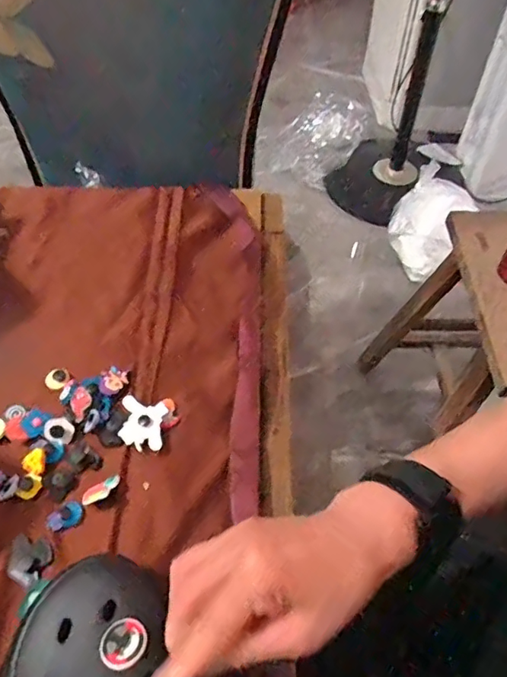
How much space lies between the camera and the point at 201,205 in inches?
23.66

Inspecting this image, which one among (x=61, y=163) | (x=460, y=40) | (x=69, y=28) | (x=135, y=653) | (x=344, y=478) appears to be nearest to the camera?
(x=135, y=653)

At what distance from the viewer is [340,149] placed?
1513 mm

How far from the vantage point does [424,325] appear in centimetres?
103.9

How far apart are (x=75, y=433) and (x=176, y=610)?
197mm

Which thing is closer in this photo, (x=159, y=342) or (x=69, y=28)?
(x=159, y=342)

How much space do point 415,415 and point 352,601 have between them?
36.23 inches

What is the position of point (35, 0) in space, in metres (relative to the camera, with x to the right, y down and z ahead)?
(-0.228, -0.353, 0.548)

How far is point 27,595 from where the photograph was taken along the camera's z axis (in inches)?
14.22

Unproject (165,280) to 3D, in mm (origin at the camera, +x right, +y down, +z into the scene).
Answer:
(-91, -60, 544)

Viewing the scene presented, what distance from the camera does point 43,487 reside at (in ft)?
1.35

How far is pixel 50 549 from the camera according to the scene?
1.256ft

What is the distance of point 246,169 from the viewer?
2.182 ft

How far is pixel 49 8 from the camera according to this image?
1.810 ft

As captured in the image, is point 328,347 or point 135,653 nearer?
point 135,653

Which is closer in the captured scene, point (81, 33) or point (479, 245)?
point (81, 33)

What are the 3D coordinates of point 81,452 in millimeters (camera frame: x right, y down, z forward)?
(-141, 93, 430)

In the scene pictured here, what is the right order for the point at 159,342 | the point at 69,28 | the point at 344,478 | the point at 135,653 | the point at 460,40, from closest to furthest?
1. the point at 135,653
2. the point at 159,342
3. the point at 69,28
4. the point at 344,478
5. the point at 460,40

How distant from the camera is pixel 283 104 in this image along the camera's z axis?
1547mm

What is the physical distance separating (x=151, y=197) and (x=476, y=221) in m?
0.49

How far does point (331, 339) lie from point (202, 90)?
65.4 centimetres

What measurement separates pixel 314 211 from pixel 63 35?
991mm

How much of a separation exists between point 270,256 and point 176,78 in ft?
0.74
